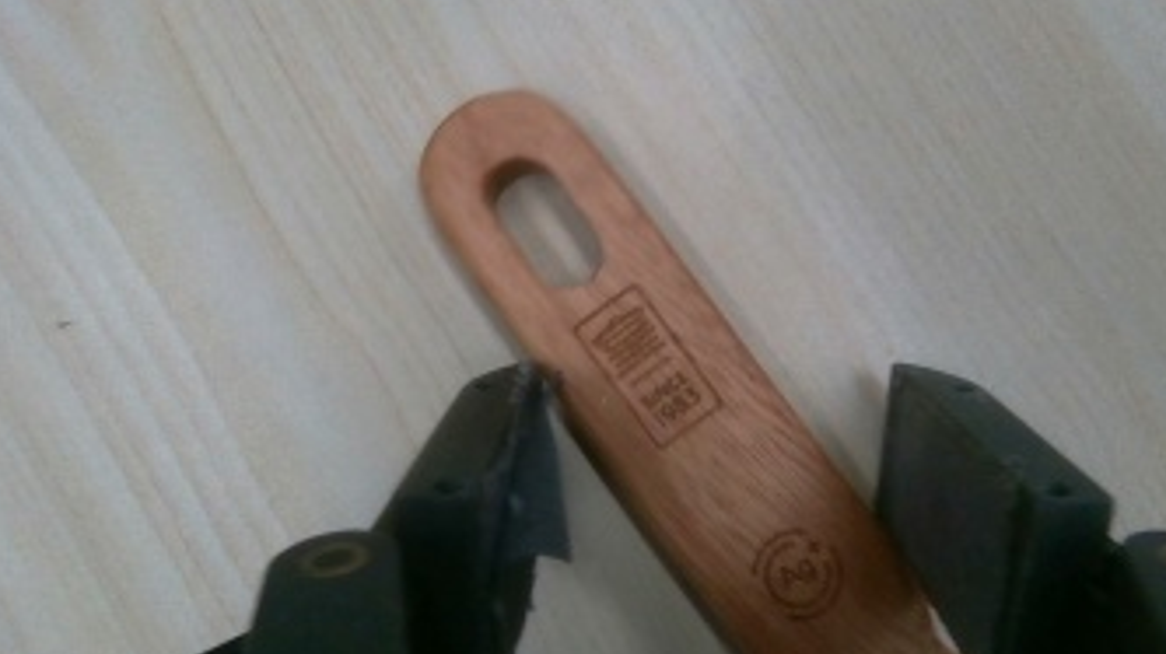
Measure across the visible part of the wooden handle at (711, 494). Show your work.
Actual size ≈ 2.6 cm
Edges: (652, 542), (799, 423)
Size in the image = √((799 - 652)² + (542 - 423)²) = 189 px
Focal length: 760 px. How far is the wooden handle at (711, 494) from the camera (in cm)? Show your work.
Depth = focal length × actual size / size in the image = 760 × 2.6 / 189 = 10.5 cm
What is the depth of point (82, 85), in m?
0.116
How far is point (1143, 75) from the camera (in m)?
0.116
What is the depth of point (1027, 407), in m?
0.114
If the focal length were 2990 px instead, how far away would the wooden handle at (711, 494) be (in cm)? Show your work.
Depth = focal length × actual size / size in the image = 2990 × 2.6 / 189 = 41.1 cm
